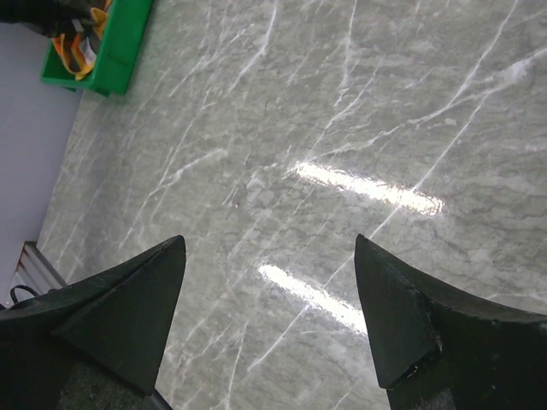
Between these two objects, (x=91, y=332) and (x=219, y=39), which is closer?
(x=91, y=332)

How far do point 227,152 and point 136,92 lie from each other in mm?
263

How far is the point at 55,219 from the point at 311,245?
59.3cm

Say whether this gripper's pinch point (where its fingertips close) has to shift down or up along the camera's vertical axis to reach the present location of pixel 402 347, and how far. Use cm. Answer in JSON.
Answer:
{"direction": "down", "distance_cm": 2.0}

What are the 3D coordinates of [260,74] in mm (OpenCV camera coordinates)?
(-23, -152, 398)

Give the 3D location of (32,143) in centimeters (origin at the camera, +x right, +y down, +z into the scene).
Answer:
(-51.4, -12.3, 69.1)

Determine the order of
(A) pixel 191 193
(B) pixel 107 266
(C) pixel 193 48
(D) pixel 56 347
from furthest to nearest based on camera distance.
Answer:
(B) pixel 107 266
(C) pixel 193 48
(A) pixel 191 193
(D) pixel 56 347

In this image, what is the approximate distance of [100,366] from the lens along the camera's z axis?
3.13 inches

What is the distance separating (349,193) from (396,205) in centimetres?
4.4

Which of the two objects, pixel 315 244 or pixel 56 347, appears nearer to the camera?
pixel 56 347

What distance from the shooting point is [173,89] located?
0.499 metres

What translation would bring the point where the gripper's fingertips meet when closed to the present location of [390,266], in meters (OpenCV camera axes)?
(0.040, 0.001, -0.044)

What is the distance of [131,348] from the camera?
9.5cm

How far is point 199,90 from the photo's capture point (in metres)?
0.460

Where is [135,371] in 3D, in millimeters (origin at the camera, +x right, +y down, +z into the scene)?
(-43, 50, 98)

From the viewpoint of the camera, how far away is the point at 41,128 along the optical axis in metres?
0.693

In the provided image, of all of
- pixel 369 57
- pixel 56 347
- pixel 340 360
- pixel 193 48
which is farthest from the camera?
pixel 193 48

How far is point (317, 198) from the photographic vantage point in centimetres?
32.7

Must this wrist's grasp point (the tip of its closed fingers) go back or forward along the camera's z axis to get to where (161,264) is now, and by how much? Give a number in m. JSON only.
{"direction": "back", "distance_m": 0.030}

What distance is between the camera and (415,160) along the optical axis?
0.278m

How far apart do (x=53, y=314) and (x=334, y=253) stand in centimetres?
26.1

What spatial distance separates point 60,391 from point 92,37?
723mm

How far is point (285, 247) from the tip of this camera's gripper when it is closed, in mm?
192

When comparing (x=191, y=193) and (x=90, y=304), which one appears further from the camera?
(x=191, y=193)

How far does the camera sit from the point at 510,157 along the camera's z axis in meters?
0.239

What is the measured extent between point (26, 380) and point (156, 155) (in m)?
0.467

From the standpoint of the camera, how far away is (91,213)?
588 millimetres
